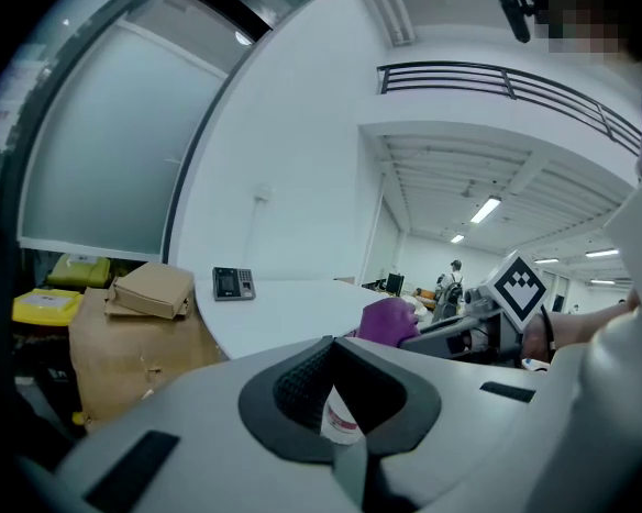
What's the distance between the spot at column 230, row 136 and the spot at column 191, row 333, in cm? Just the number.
83.3
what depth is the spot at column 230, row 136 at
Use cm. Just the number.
63.6
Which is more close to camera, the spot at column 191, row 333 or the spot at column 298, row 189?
spot at column 191, row 333
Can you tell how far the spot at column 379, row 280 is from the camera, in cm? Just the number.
453.7
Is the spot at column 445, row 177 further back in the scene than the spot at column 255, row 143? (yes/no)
yes
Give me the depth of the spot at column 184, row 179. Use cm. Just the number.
71.1
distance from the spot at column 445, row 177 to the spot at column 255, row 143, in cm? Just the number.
291.2
